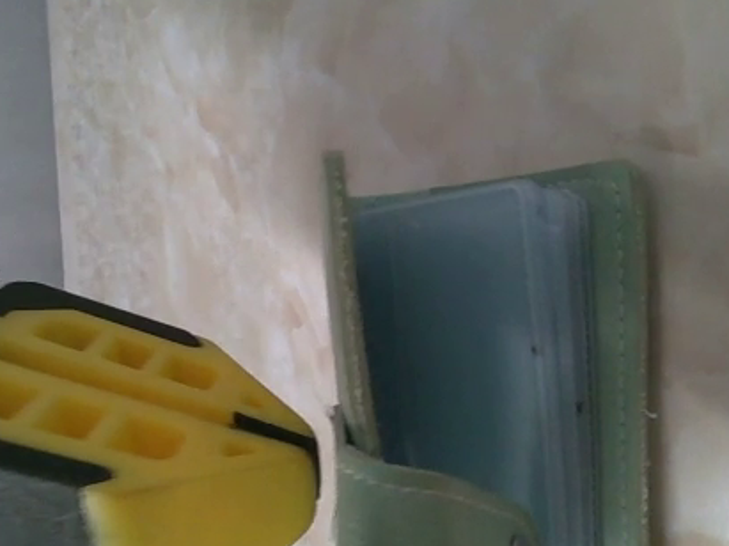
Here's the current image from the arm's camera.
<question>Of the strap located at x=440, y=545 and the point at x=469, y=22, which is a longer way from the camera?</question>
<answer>That's the point at x=469, y=22.</answer>
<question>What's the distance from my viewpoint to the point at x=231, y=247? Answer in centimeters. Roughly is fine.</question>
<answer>27 cm.</answer>
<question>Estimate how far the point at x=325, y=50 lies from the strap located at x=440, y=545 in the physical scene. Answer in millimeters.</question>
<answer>Around 140 mm.</answer>
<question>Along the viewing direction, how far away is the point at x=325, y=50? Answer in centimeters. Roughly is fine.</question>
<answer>The camera is 20 cm from the point at x=325, y=50.</answer>
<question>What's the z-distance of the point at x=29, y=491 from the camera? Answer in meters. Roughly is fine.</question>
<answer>The camera is 0.10 m from the point at x=29, y=491.</answer>
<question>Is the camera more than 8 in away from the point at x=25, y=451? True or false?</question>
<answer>False.</answer>
